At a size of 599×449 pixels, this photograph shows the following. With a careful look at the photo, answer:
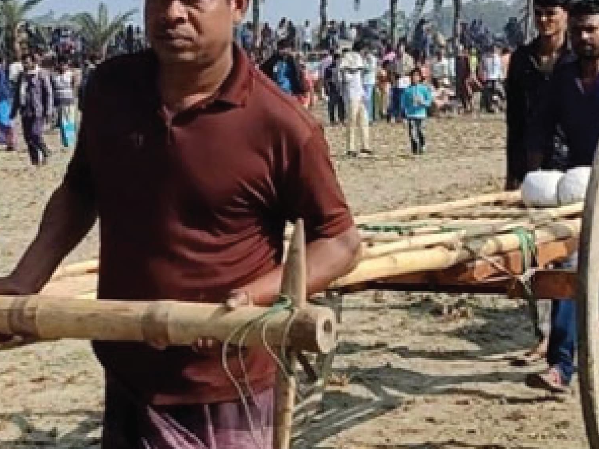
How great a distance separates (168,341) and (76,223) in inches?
30.0

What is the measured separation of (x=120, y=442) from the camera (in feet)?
9.57

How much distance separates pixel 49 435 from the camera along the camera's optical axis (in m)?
5.83

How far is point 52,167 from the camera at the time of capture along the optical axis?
63.4 ft

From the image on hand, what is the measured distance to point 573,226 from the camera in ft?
15.8

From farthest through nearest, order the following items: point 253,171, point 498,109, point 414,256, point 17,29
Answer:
point 17,29 > point 498,109 > point 414,256 > point 253,171

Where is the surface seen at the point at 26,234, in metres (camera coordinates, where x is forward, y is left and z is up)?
(12.22, 2.53, -0.10)

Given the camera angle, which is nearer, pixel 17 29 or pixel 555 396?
pixel 555 396

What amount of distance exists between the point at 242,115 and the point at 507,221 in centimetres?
229

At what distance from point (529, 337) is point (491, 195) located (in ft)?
5.83

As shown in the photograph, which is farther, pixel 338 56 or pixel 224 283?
pixel 338 56

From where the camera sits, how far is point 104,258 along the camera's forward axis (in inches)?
114

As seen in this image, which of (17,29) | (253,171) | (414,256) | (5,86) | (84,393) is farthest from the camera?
(17,29)

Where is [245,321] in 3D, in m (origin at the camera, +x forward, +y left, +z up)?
(2.32, 0.09, -0.17)

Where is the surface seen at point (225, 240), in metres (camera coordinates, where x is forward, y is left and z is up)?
(2.77, 0.16, -0.03)

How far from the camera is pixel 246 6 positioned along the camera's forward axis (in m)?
2.91

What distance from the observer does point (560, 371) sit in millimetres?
6179

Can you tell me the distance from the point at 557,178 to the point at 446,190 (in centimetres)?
954

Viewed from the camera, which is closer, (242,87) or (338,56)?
(242,87)

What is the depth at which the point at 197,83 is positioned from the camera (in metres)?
2.75

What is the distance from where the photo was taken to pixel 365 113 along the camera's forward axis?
1995 centimetres

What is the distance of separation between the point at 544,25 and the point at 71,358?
3.11 metres

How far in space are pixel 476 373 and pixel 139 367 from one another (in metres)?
4.12
